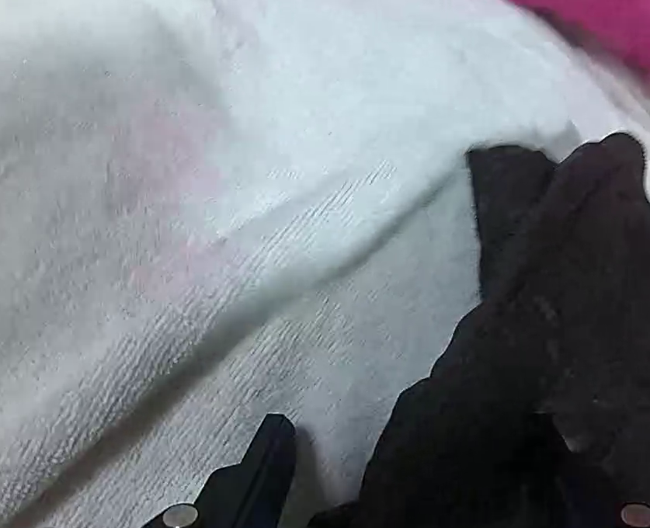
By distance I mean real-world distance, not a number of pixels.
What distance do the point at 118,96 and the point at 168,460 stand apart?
0.104 meters

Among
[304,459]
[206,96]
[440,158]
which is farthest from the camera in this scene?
[440,158]

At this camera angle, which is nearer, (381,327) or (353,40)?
(381,327)

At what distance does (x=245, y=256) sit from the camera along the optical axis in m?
0.134

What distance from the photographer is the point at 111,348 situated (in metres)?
0.110

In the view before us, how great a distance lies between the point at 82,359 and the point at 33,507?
3.9cm

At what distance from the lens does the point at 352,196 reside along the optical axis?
16.0 cm

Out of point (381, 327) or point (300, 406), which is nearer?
point (300, 406)

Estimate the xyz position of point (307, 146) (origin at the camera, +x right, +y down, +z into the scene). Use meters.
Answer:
(-0.006, -0.040, 0.158)

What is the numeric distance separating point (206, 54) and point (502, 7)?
0.833 feet

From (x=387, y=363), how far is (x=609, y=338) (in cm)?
9.3

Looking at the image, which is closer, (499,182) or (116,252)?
(116,252)

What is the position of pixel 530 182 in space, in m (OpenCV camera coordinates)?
(0.090, -0.038, 0.196)

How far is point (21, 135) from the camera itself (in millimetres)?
114

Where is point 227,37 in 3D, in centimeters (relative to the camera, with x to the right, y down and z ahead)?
(-3.8, -8.2, 15.8)

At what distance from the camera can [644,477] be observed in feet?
0.451

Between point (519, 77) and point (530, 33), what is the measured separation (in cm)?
7.6

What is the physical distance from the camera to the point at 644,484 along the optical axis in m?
0.136

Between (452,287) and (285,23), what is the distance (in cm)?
12.4

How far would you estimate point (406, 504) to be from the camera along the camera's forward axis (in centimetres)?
10.2

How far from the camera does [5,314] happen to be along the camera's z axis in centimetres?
10.0

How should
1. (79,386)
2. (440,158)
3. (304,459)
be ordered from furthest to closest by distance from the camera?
1. (440,158)
2. (304,459)
3. (79,386)

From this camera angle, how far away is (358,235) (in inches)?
6.12
